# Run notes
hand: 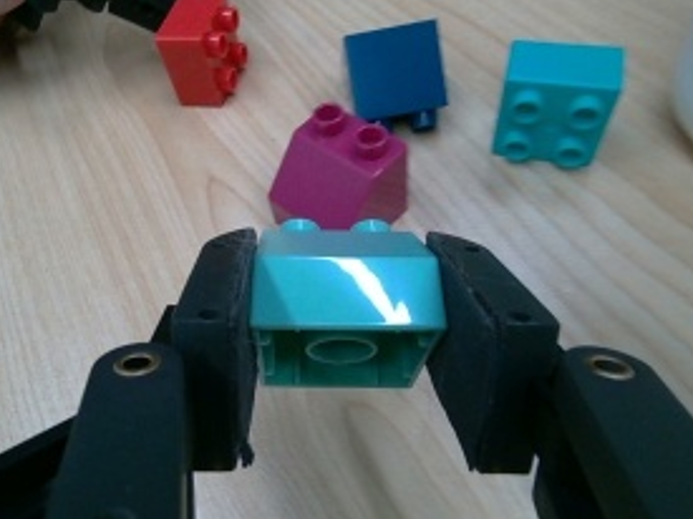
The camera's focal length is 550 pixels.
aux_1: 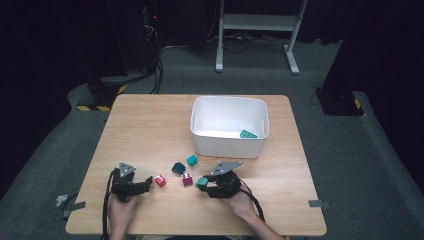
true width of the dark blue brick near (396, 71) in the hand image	0.030 m
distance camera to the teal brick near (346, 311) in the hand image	0.092 m
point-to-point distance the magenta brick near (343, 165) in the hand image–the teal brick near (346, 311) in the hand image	0.073 m
